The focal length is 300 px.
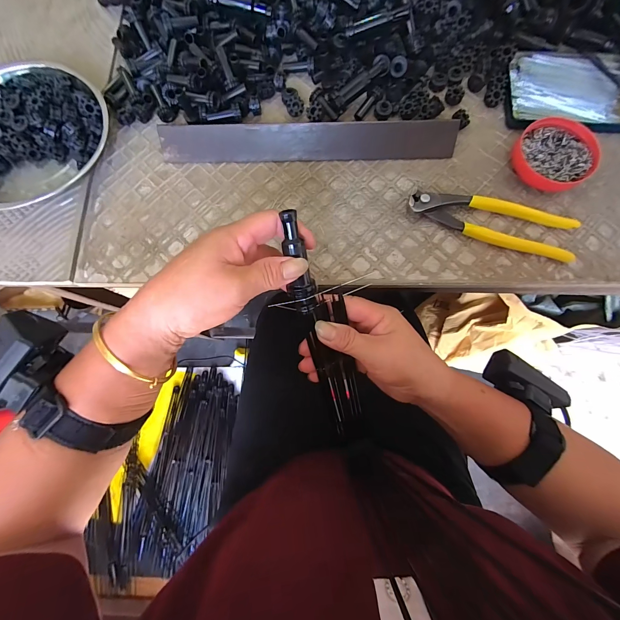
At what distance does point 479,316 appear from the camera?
0.773m

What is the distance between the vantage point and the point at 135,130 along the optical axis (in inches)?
13.81

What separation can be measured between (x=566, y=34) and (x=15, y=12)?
2.280 feet

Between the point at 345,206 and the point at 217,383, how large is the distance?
0.864m

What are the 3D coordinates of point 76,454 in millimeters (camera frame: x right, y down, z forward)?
(-156, 96, 199)

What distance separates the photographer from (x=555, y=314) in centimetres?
54.6

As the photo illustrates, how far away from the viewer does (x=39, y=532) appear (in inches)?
7.81

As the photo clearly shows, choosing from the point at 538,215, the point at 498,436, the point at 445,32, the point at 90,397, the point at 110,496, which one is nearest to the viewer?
the point at 90,397

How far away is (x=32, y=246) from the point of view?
0.319 metres

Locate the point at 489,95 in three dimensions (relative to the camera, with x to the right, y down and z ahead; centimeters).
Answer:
(20.4, -24.3, 33.7)

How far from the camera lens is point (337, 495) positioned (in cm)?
25.5

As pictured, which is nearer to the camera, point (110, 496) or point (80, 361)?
point (80, 361)

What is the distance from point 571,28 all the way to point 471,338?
61.9cm

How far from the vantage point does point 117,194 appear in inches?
13.04

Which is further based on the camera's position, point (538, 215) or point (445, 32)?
point (445, 32)

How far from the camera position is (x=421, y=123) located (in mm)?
314

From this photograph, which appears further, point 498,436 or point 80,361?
point 498,436

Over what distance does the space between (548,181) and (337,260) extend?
0.231m

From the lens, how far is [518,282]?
295 mm

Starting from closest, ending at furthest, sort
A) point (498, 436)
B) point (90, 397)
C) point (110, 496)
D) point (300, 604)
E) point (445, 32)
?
point (300, 604)
point (90, 397)
point (498, 436)
point (445, 32)
point (110, 496)

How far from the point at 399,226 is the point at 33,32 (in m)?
0.532

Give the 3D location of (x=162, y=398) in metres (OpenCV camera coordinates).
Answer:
(-0.520, 0.313, 1.047)

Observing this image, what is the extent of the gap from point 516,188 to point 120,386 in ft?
1.360
